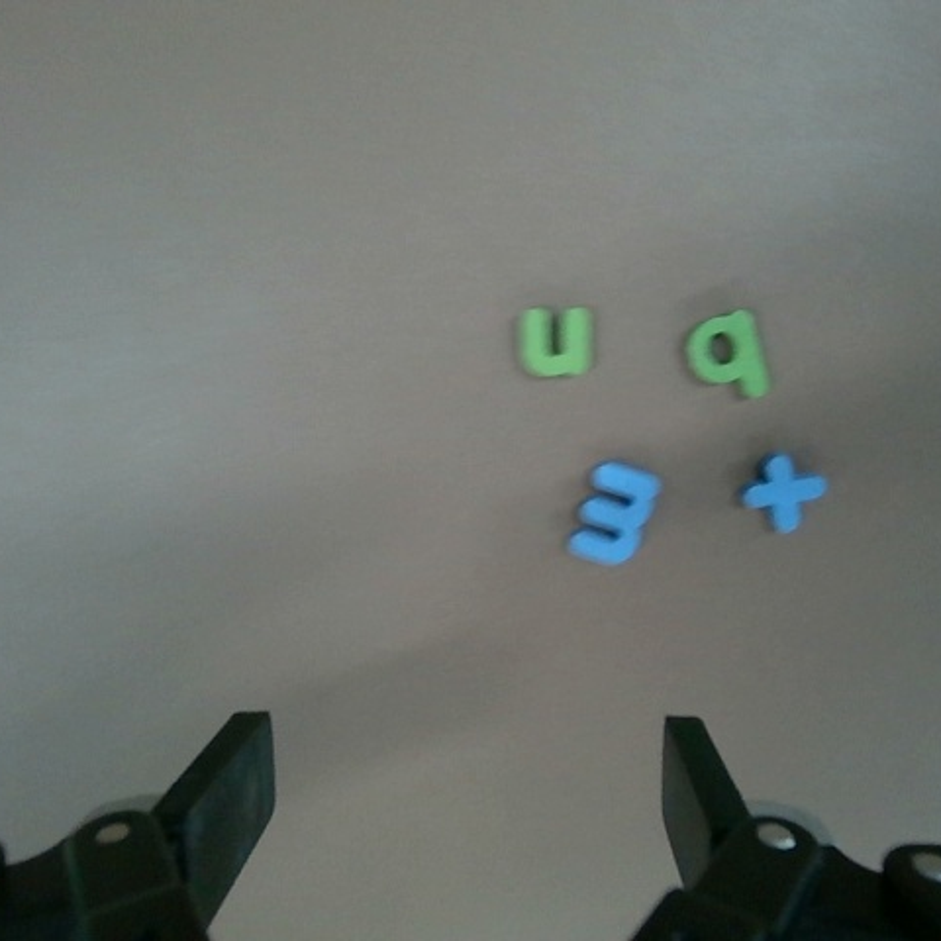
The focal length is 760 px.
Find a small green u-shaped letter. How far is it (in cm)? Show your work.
Location: (553, 347)
Edge pixels: (518, 343), (591, 343)
Size in pixels = 591 − 518 = 73 px
Physical size ≈ 2.6 cm
Depth = focal length × physical size ÷ size in pixels = 760 × 2.6 ÷ 73 = 27.1 cm
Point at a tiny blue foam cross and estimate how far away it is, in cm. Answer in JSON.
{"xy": [785, 489], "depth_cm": 28.3}
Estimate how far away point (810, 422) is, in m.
0.29
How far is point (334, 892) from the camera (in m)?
0.33
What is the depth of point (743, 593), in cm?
30.1
